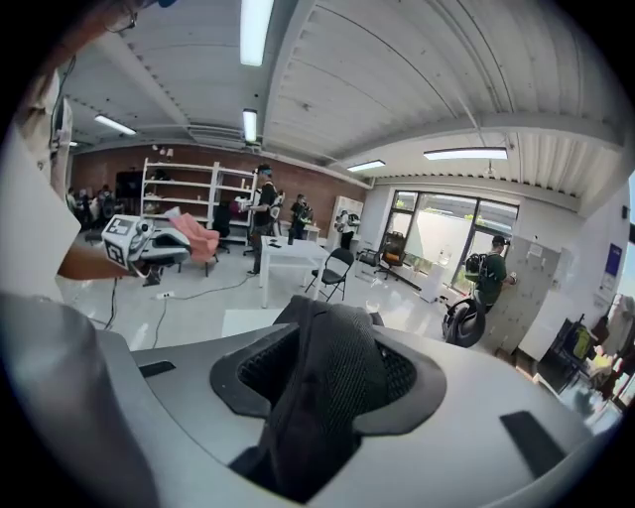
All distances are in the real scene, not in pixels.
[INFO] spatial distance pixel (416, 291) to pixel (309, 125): 4.38 m
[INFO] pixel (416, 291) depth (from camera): 3.35 m
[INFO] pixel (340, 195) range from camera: 4.93 m
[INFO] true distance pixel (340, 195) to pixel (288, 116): 3.14 m
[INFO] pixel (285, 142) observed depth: 3.13 m
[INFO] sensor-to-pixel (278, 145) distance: 3.40 m
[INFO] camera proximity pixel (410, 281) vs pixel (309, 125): Pixel (309, 125)
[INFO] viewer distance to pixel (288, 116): 2.07 m
